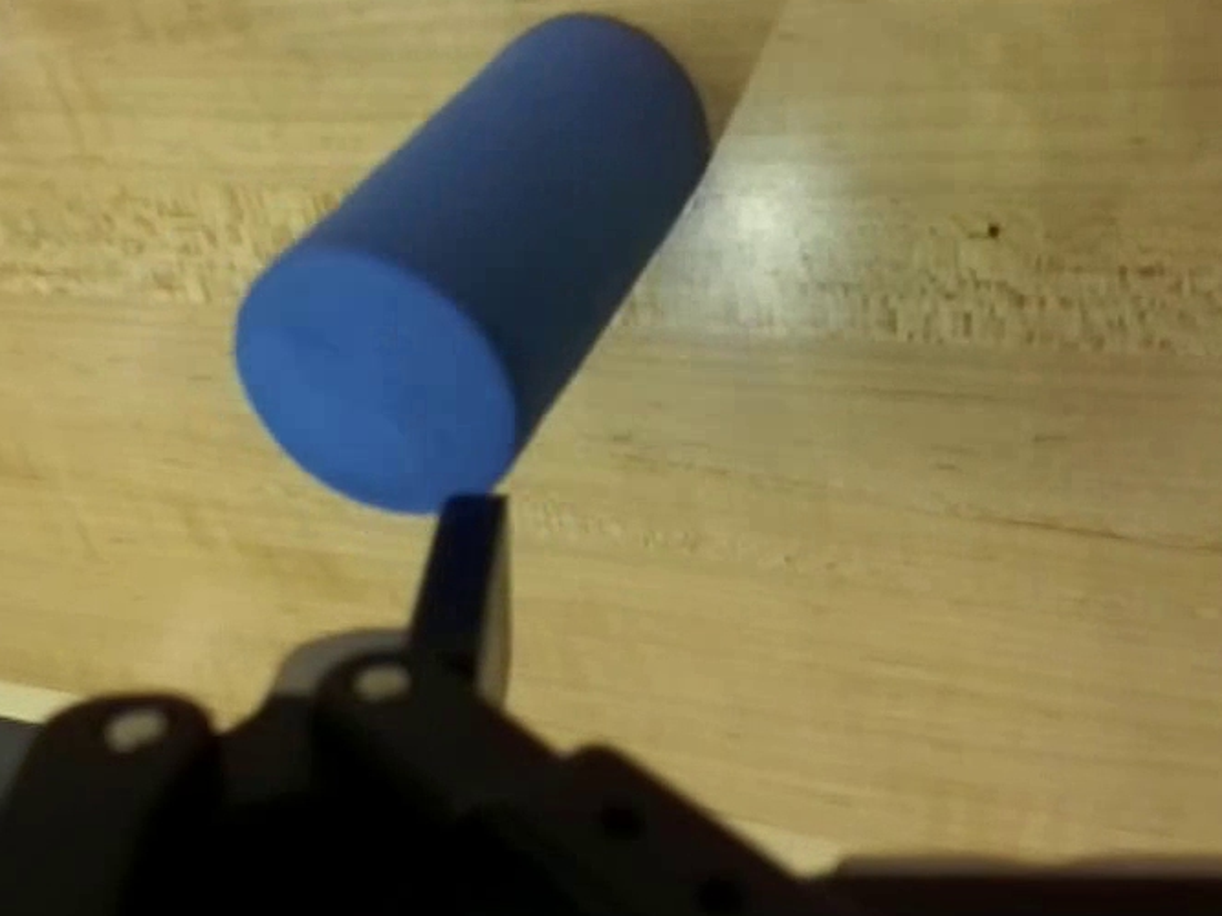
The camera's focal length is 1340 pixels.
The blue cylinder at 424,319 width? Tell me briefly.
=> Around 3.4 centimeters across.
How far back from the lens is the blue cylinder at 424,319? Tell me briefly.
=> The camera is 14.5 centimeters from the blue cylinder at 424,319.
